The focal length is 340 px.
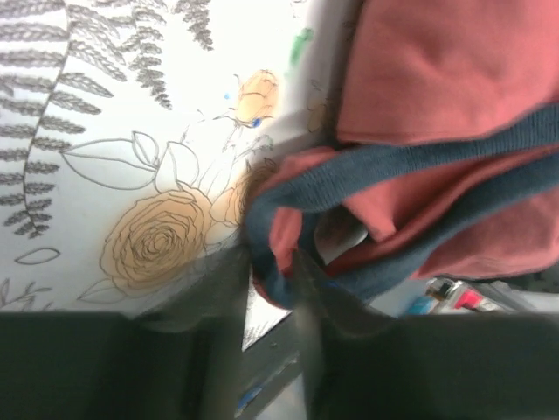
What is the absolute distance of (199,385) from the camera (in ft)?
0.198

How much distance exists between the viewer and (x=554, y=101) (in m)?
0.121

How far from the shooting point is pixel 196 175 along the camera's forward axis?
0.360ft

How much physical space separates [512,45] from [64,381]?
13.2 cm

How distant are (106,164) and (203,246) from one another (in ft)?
0.172

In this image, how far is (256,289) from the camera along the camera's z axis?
0.164 meters

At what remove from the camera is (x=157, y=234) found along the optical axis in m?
0.110

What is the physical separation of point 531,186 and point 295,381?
283mm

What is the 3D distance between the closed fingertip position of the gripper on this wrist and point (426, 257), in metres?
0.071

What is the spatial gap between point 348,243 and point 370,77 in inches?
3.21

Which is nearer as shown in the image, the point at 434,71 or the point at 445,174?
the point at 434,71

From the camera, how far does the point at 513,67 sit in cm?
10.5

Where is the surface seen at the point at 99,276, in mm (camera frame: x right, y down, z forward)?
(-52, 19, 101)

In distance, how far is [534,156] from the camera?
0.438 ft

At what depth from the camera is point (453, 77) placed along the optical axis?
103 millimetres

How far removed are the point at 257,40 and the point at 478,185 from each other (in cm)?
10.6

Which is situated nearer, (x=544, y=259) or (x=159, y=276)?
(x=159, y=276)

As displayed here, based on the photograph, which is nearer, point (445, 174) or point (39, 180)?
point (39, 180)

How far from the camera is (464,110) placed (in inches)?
4.20

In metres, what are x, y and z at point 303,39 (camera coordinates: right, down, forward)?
(0.010, -0.058, 0.115)

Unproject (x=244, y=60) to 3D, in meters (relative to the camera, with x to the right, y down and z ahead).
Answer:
(-0.008, -0.045, 0.101)

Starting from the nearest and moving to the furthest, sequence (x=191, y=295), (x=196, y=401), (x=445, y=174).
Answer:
(x=196, y=401) → (x=191, y=295) → (x=445, y=174)

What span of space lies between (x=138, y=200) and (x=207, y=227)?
3.3cm

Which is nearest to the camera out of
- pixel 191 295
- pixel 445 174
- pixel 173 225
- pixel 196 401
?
pixel 196 401

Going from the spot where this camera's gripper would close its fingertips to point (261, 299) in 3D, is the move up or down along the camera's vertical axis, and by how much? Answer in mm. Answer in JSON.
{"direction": "down", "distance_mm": 30}

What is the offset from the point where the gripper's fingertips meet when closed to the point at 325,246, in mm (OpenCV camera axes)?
(27, -2, 17)

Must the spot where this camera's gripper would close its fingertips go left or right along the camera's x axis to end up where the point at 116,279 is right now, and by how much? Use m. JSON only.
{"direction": "left", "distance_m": 0.048}
